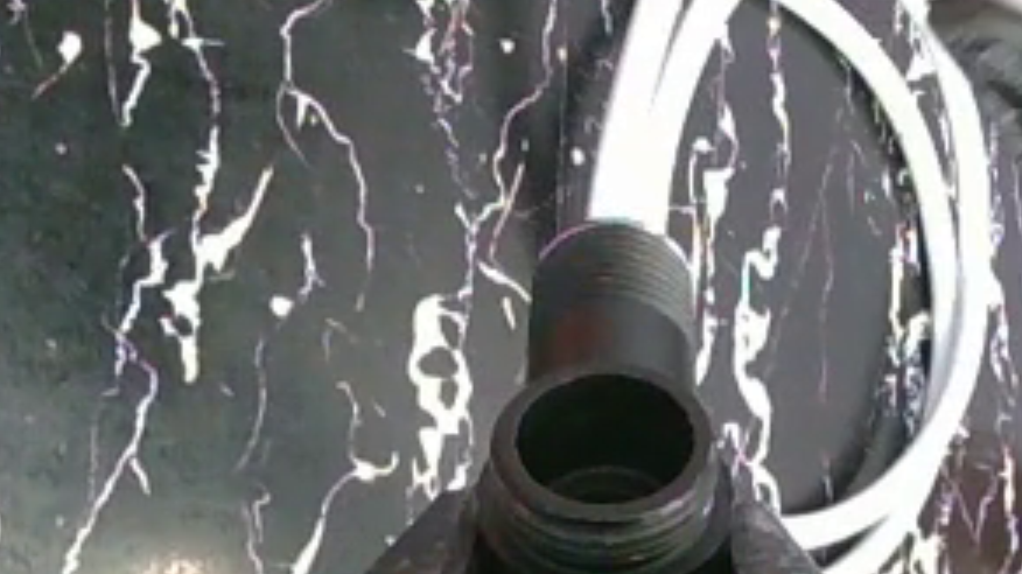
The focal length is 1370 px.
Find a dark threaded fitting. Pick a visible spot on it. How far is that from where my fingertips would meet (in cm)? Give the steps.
Where the fingertips would meet: pixel (599, 509), depth ≈ 14.9 cm
Dark threaded fitting: pixel (617, 299), depth ≈ 15.5 cm
Ahead = object depth − fingertip depth = 15.5 − 14.9 = 0.6 cm
Right of the fingertips ≈ 0.2 cm
Down from the fingertips ≈ -2.3 cm
Straight-line distance = √(ahead² + right² + down²) = √(0.6² + 0.2² + (-2.3)²) = 2.4 cm
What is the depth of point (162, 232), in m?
0.362
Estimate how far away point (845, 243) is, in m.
0.617
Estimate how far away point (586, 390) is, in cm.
12.9
